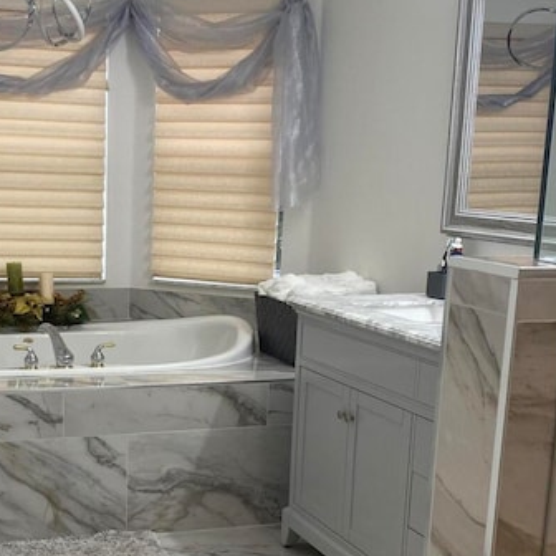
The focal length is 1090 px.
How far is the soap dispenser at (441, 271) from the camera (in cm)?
348.5
